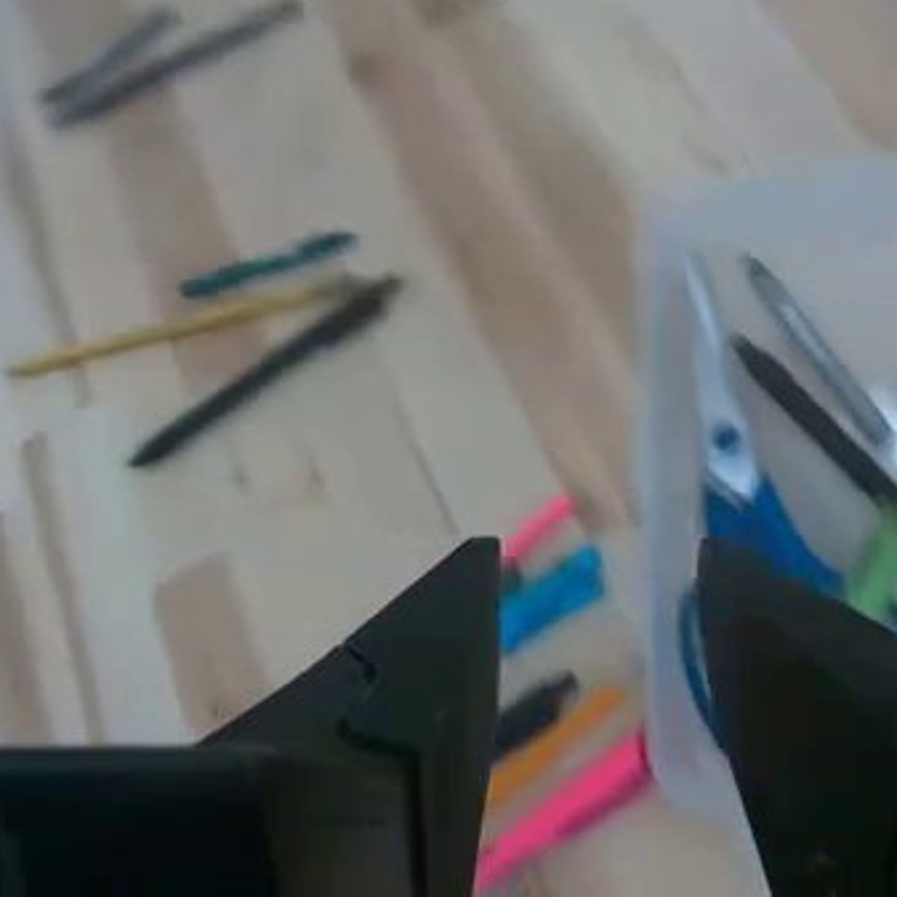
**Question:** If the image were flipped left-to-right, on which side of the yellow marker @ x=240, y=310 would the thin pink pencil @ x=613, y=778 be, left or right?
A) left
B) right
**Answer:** A

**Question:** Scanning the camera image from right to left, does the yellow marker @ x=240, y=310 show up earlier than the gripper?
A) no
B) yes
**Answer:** A

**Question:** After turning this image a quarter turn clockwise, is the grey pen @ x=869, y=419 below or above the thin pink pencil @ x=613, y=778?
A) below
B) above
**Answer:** A

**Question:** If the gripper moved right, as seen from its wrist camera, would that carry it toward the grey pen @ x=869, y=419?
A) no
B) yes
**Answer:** B

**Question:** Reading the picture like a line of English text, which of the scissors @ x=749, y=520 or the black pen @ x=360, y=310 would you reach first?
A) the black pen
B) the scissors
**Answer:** A

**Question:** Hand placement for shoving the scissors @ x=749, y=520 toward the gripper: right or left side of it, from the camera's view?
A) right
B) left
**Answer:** A

